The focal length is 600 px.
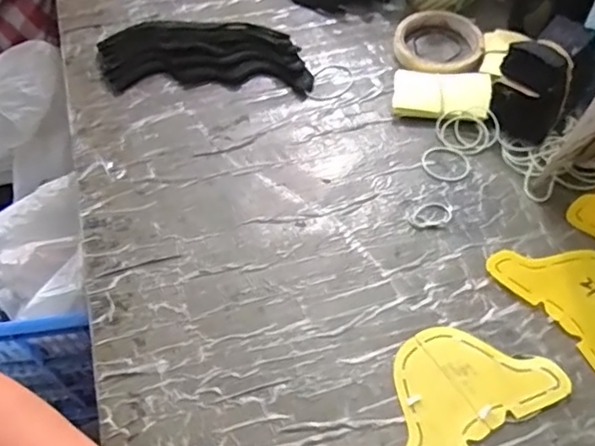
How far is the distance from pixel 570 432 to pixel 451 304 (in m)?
0.118

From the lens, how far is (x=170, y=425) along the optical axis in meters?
0.426

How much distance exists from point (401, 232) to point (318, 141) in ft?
0.417

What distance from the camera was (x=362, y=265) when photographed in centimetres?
50.1

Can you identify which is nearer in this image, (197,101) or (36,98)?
(197,101)

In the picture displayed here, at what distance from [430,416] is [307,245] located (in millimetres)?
167

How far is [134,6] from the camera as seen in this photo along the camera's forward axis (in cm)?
68.8

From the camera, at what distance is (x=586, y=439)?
0.423 m

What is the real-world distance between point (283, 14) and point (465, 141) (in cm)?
26.3

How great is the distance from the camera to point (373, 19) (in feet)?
2.213

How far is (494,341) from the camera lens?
463 millimetres

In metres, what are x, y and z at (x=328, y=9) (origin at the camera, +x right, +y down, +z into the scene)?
(0.036, -0.245, 0.679)

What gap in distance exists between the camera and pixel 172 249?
508 millimetres

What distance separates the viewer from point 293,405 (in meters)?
0.436

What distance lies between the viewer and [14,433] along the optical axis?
1.124 ft

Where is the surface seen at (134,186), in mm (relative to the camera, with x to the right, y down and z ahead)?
(-151, -34, 547)

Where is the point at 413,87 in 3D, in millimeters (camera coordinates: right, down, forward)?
(116, -137, 601)

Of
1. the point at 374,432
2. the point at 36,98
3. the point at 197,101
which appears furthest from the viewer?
the point at 36,98

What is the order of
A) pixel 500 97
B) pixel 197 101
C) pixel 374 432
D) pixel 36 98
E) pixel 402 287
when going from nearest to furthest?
pixel 374 432 → pixel 402 287 → pixel 500 97 → pixel 197 101 → pixel 36 98

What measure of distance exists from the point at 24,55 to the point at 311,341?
0.570 m

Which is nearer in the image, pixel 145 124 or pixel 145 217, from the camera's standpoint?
pixel 145 217

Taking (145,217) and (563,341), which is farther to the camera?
(145,217)

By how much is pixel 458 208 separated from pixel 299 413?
0.228 metres
